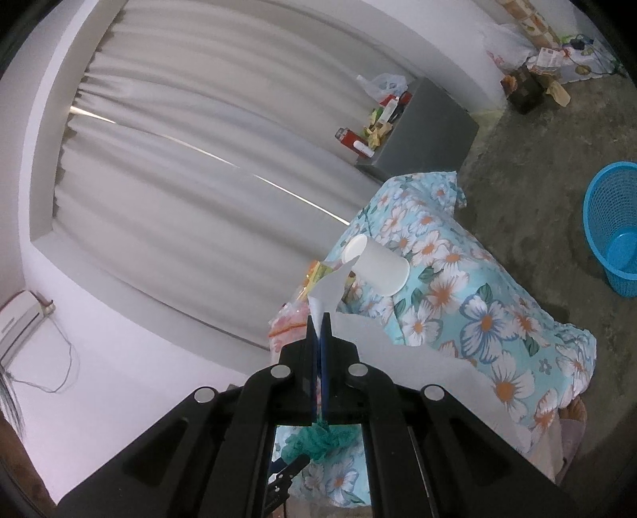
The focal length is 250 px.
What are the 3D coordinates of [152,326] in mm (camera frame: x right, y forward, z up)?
(-1021, 1256, -397)

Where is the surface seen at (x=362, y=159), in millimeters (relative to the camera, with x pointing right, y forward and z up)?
(237, 1147, 526)

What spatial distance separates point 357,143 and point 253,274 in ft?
3.06

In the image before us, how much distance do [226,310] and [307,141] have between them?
3.709 feet

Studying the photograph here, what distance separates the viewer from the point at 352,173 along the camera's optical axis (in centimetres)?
119.2

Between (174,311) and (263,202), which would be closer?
(263,202)

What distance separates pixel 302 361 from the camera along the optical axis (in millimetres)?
88

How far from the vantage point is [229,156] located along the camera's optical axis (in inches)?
43.89

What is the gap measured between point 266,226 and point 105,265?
1.23 metres

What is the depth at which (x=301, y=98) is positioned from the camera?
1.10 metres

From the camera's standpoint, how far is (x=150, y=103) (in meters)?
0.91

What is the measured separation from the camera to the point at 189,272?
4.508 ft

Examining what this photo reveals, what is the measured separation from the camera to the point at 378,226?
19.45 inches

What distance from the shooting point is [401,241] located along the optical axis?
393 mm

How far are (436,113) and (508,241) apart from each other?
0.67 metres

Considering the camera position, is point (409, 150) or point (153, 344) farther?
point (153, 344)

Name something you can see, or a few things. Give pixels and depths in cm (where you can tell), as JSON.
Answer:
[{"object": "blue plastic basket", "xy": [612, 231]}, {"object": "cup", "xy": [378, 267], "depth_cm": 32.6}, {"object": "thin white paper sheet", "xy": [397, 359]}, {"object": "grey cabinet", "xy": [429, 132], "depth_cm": 90.8}]

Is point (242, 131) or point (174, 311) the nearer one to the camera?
point (242, 131)
